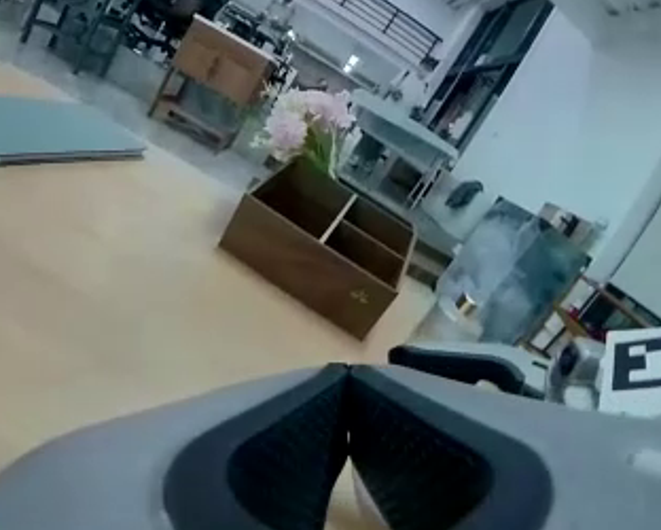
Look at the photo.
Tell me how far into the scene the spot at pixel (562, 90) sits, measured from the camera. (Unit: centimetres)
Close to 233 centimetres.
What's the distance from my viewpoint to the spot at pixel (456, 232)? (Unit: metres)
Approximately 2.87 metres.
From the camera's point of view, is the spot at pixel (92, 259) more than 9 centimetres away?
Yes
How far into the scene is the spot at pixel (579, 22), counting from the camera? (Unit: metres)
1.86 metres from the camera.
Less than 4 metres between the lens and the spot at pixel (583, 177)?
Yes
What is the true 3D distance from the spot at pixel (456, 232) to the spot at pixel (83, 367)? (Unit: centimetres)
About 304 centimetres.
